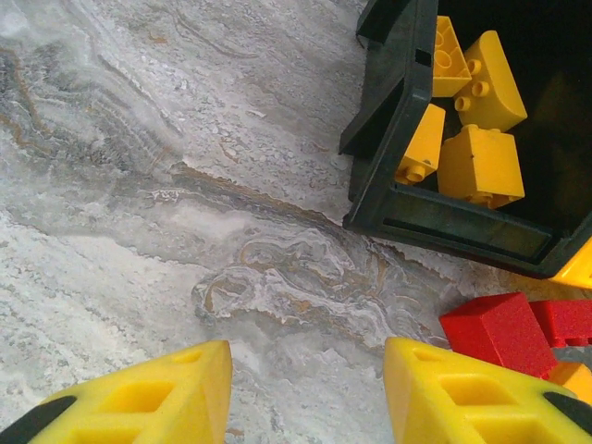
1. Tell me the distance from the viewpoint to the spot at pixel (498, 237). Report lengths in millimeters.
~180 mm.
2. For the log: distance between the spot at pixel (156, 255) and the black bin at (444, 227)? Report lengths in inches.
~5.4 in.
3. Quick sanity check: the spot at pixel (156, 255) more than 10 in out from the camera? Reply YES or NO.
NO.
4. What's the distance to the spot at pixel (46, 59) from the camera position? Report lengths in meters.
~0.176 m.
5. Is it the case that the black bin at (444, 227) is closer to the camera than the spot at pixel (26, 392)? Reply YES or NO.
NO.
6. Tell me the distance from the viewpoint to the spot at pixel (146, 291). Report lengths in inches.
~6.3 in.
